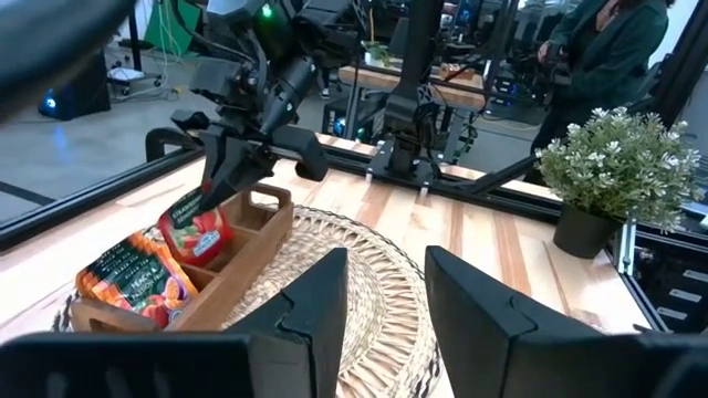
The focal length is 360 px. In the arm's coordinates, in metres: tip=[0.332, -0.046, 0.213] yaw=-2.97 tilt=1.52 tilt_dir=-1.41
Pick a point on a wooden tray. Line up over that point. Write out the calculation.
Wooden tray: at (249, 260)
Where the gripper would land: below the image
Error right in the image ≈ -0.093 m
Error up in the image ≈ 0.226 m
Image right, in the arm's axes = (cos(yaw), sin(yaw)) = (cos(-2.97), sin(-2.97)) = (-0.985, -0.171)
Image up, in the arm's axes = (-sin(yaw), cos(yaw)) = (0.171, -0.985)
Move = error right * image right + error up * image up = -0.093 * (-0.985, -0.171) + 0.226 * (0.171, -0.985) = (0.130, -0.207) m
Goal = tip + move = (0.332, -0.046) + (0.130, -0.207) = (0.462, -0.253) m
Distance to move = sqrt(0.130^2 + (-0.207)^2) = 0.244 m
Lined up before moving (within 0.02 m)? 0.244 >= 0.02, so no
